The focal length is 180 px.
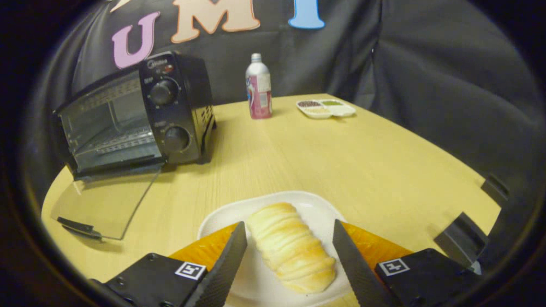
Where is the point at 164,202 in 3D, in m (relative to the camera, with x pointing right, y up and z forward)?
(-0.166, -0.082, 0.223)

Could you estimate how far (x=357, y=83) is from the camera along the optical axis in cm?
80.2

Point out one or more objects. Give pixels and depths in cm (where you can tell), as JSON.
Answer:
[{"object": "small white divided dish", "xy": [321, 110], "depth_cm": 50.0}, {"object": "black toaster oven", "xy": [156, 110], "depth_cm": 21.6}, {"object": "wooden table", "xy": [374, 170], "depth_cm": 25.7}, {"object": "white plate", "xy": [252, 289]}, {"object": "long golden bread roll", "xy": [291, 247], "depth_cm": 12.3}]

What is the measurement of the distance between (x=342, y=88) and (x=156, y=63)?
0.830m

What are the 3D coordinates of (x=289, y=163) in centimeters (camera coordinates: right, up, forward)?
(2.7, -1.9, 29.7)

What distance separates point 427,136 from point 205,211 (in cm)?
84.3

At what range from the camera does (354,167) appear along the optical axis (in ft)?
0.883

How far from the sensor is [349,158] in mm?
295

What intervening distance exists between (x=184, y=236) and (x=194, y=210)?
46 millimetres

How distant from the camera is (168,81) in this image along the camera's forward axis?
0.646ft

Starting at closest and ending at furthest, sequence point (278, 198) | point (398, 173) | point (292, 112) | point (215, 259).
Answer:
1. point (215, 259)
2. point (278, 198)
3. point (398, 173)
4. point (292, 112)

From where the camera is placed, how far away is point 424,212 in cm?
16.0

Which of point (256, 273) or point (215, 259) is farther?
point (256, 273)

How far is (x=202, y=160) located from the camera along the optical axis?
307 millimetres

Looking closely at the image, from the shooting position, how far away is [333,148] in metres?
0.329

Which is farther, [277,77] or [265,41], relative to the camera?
[277,77]

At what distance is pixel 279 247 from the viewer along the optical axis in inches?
4.96

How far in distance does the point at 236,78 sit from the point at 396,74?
73.1 cm
